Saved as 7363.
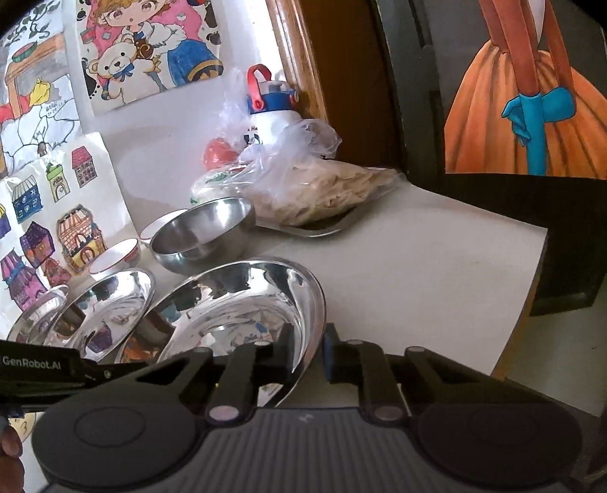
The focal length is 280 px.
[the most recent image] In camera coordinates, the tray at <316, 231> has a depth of 293 mm.
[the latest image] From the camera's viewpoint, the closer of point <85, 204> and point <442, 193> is point <85, 204>.
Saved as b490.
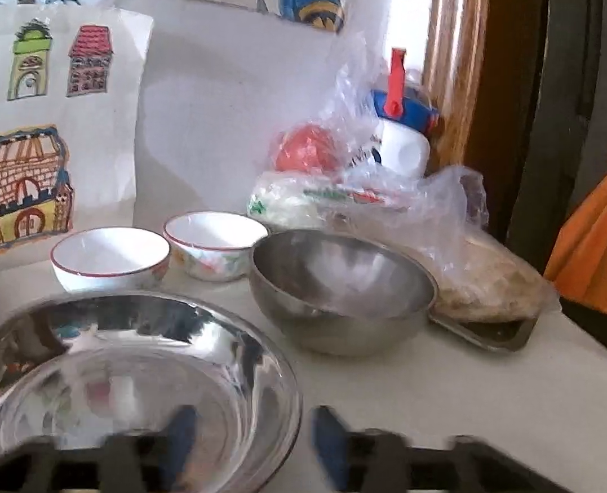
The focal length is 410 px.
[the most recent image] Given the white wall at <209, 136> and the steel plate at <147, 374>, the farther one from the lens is the white wall.
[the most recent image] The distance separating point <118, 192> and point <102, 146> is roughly 46 mm.
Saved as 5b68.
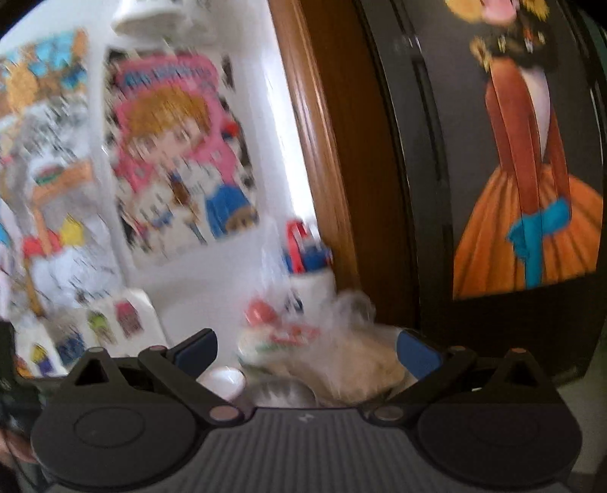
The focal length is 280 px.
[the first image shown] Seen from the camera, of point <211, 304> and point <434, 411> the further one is point <211, 304>.
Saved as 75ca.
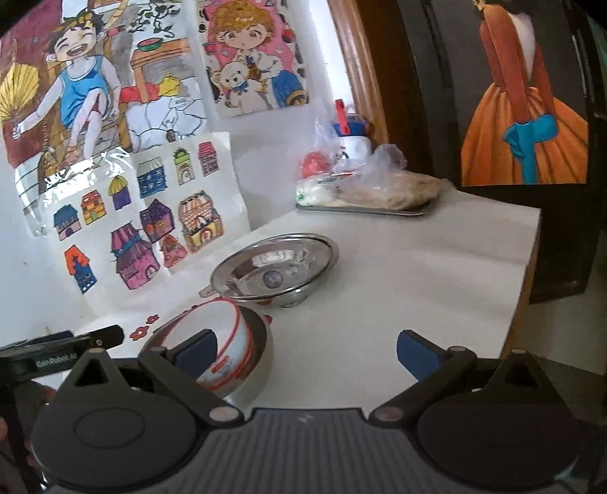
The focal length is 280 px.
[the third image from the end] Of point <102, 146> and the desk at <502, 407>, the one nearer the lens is the desk at <502, 407>.
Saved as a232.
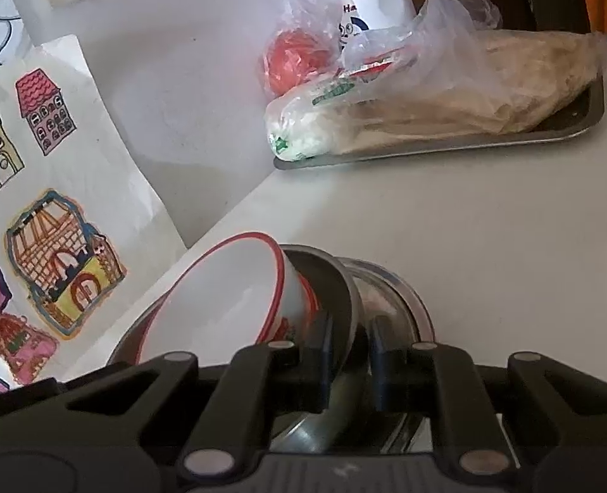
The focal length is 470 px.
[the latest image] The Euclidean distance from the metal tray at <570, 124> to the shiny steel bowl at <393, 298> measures 198 mm.
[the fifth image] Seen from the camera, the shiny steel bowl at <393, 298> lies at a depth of 205 mm.
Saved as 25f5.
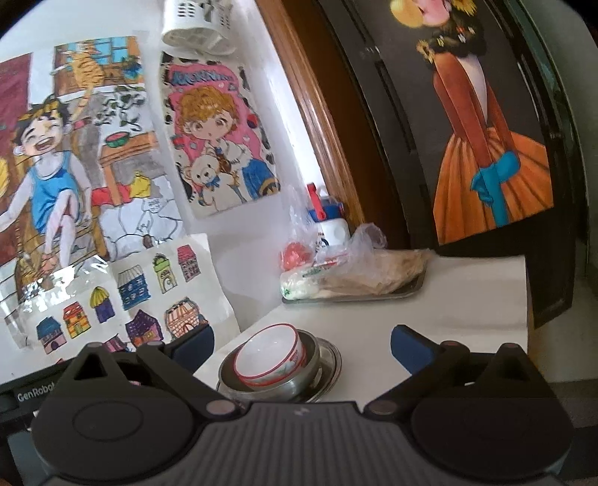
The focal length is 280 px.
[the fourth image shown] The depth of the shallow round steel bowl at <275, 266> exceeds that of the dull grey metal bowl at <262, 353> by 202 mm.
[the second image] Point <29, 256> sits 306 mm from the camera.
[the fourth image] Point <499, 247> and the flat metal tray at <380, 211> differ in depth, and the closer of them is point <499, 247>.
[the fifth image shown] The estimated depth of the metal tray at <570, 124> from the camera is 283 mm.
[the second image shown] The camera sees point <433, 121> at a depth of 475 mm.
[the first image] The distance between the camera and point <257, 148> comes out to 409 mm.
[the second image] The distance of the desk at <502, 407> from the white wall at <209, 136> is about 354 mm.
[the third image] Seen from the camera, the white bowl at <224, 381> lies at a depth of 433 mm.
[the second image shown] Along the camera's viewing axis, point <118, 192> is 349 mm out.
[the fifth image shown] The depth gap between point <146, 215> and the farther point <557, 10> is 208 mm.
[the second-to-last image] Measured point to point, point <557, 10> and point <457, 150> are 478 mm apart.
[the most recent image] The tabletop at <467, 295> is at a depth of 384 mm.
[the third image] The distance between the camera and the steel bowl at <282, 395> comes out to 362 mm.
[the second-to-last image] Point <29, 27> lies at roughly 297 mm from the camera.
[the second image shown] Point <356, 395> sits 231 mm from the camera.
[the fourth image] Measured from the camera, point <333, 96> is 656 mm away.
